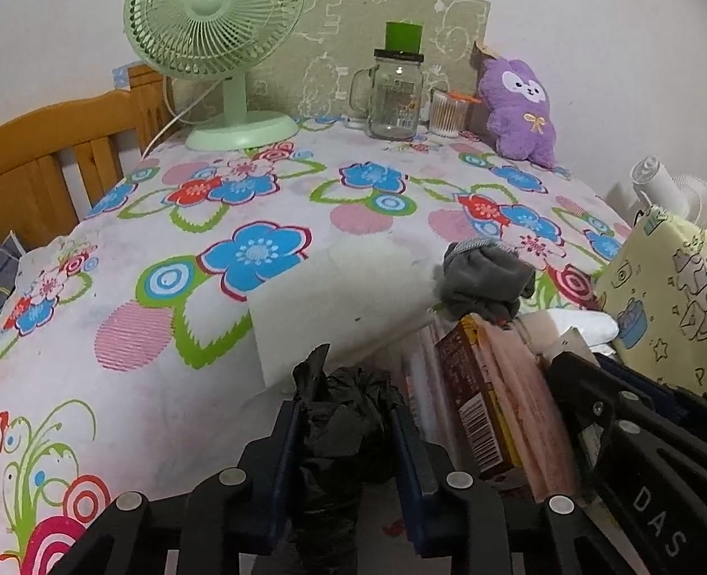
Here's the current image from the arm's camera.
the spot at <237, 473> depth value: 69 millimetres
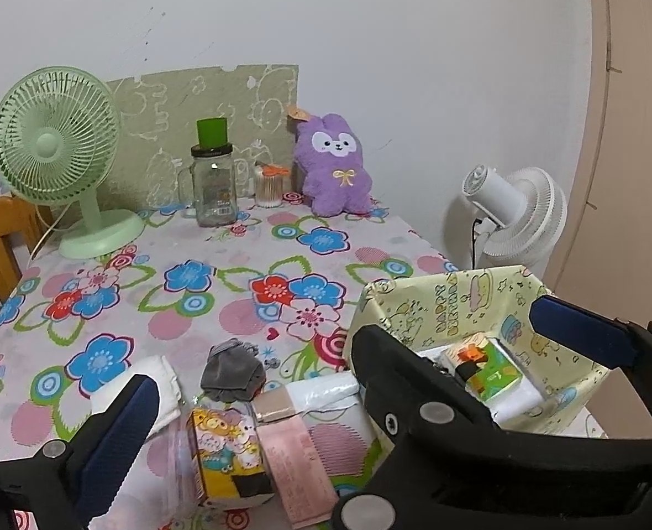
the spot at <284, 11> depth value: 538 millimetres
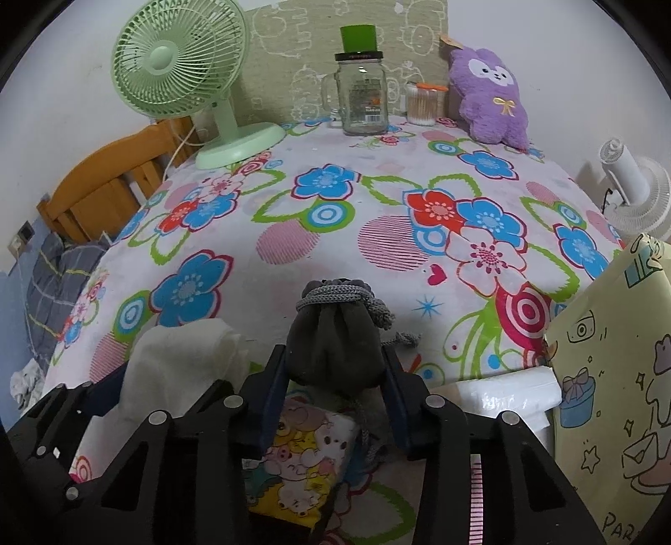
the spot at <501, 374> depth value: 120 millimetres
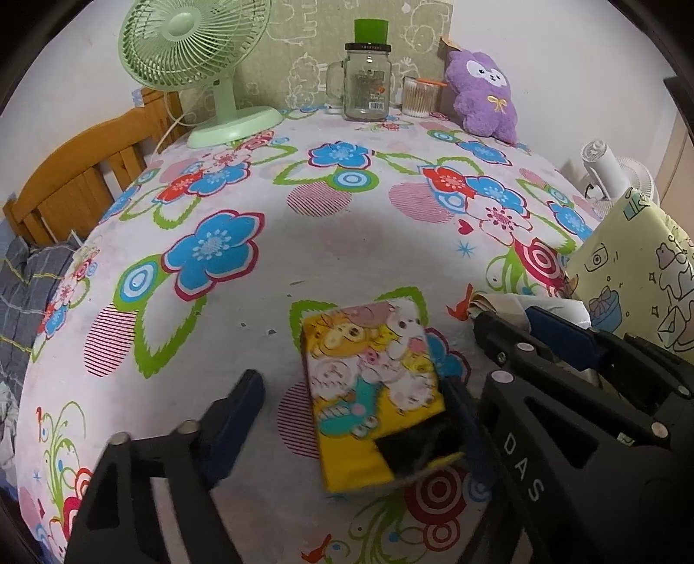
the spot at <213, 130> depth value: 314 millimetres
